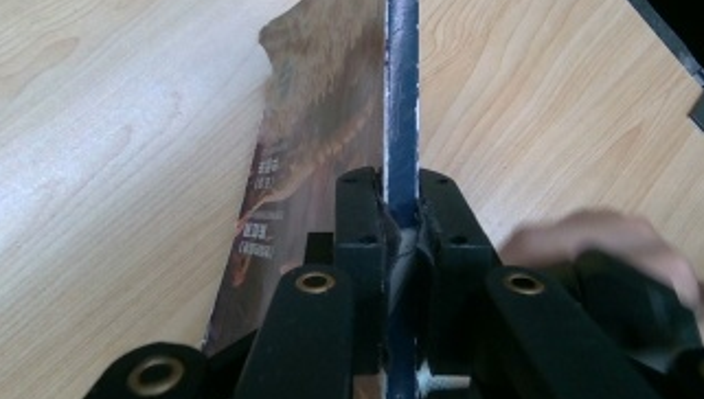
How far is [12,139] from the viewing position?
0.243 metres

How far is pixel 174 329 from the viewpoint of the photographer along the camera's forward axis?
25.2cm

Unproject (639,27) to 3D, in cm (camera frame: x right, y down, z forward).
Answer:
(24.2, -14.5, 39.6)

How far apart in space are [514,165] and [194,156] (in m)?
0.214

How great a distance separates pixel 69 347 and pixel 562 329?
24.8 cm

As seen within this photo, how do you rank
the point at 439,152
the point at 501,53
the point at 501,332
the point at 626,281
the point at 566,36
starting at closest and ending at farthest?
the point at 501,332
the point at 626,281
the point at 439,152
the point at 501,53
the point at 566,36

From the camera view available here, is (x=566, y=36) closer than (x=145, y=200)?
No

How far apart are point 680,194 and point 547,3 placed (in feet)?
0.605

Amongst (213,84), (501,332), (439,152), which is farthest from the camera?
(439,152)

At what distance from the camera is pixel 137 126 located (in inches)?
10.33

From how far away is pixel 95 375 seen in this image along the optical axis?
0.781ft

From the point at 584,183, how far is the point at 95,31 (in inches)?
13.33

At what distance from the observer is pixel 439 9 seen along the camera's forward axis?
1.107ft

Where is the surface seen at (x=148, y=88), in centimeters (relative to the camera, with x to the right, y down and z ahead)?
(-11.7, -6.3, 26.7)

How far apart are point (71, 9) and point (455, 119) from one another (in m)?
0.244

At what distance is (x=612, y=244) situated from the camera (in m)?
0.170

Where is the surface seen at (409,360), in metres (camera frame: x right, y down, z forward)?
(0.010, 0.029, 0.086)

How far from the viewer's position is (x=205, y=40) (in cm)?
28.2

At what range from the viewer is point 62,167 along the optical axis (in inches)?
9.75

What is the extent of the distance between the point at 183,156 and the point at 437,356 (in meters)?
0.221

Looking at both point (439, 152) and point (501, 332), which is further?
point (439, 152)

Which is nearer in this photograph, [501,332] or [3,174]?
[501,332]

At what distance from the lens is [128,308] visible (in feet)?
0.811
